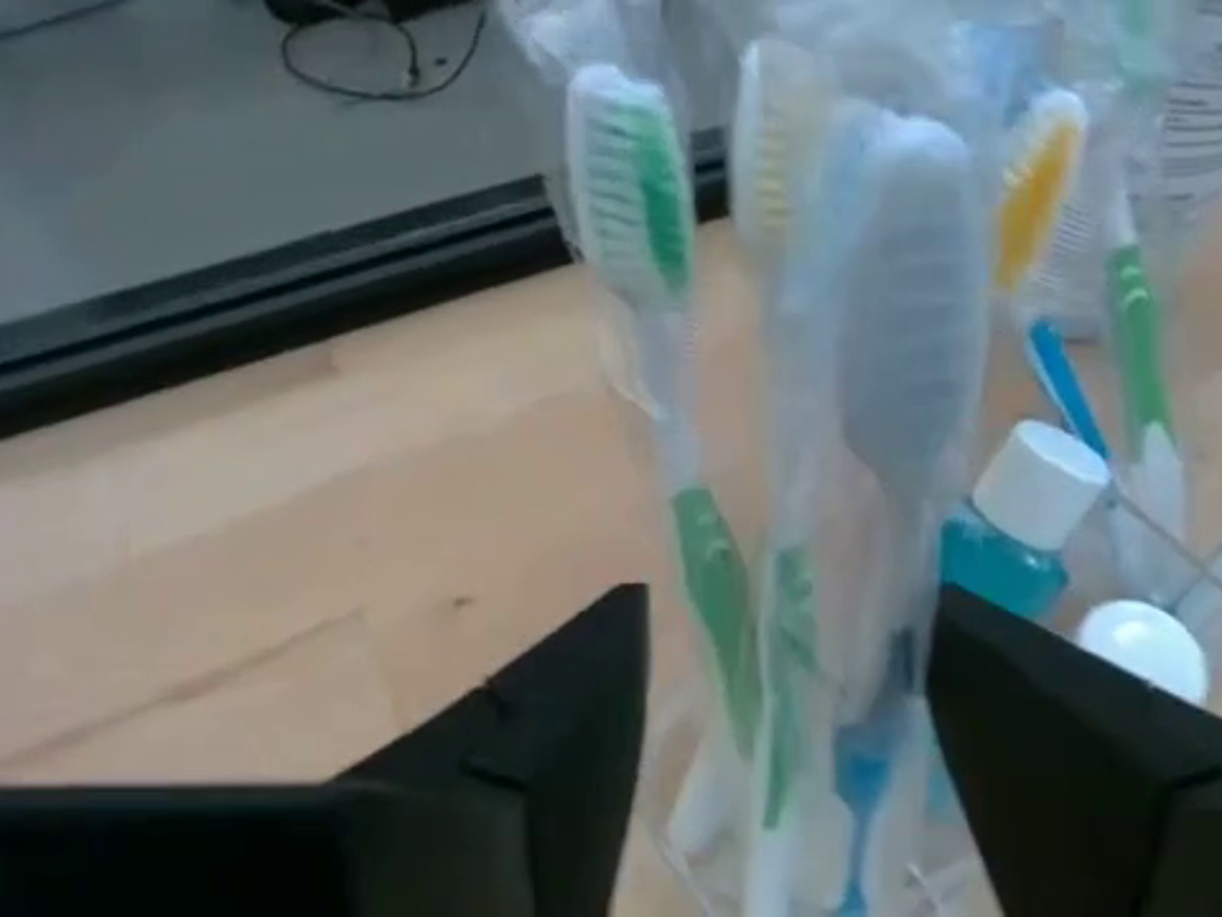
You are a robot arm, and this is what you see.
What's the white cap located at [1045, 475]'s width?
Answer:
About 2.1 cm
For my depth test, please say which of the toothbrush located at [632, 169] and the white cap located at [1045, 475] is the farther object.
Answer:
The white cap
